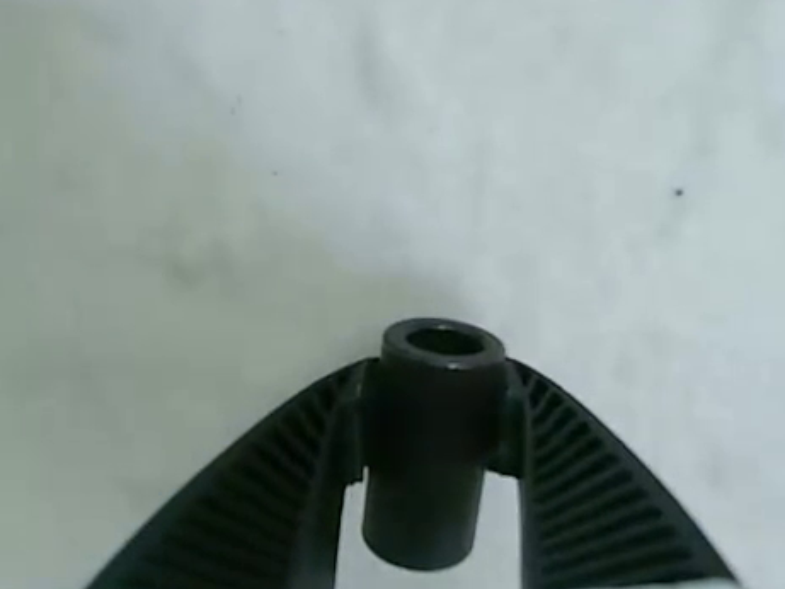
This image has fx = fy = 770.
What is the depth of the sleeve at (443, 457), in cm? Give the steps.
Actual size ≈ 3.9 cm
Edge pixels: (443, 320), (443, 569)
Size in pixels = 569 − 320 = 249 px
Depth = focal length × actual size ÷ size in pixels = 770 × 3.9 ÷ 249 = 12.1 cm
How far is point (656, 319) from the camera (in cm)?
13.2
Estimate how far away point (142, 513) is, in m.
0.14
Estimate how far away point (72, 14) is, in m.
0.12
